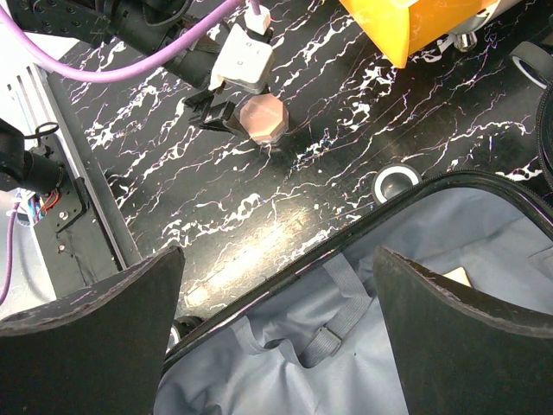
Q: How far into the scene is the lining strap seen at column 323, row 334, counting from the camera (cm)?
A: Its depth is about 36.6 centimeters.
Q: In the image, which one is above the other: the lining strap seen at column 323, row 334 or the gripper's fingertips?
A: In the image, the gripper's fingertips are above the lining strap seen at column 323, row 334.
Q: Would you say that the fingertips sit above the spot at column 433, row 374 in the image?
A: Yes.
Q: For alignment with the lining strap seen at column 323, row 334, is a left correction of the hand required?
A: No
